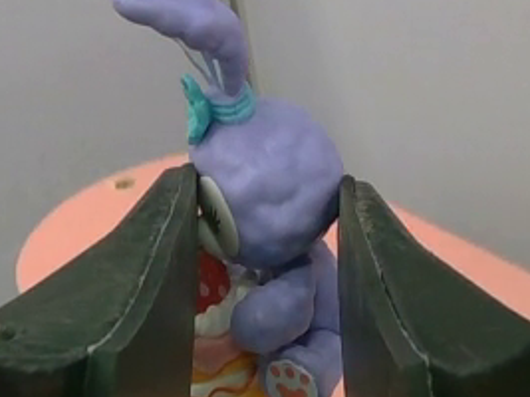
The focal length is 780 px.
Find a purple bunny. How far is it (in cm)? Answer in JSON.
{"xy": [268, 165], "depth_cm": 13.7}
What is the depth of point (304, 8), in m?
0.811
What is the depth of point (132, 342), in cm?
7.4
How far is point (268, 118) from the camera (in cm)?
14.2
